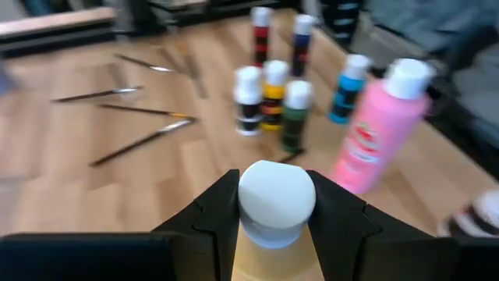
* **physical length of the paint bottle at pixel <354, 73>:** 10.2 cm
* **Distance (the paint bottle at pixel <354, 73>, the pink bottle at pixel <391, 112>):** 12.9 cm
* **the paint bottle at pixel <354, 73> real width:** 2.7 cm
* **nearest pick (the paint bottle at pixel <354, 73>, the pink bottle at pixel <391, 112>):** The pink bottle
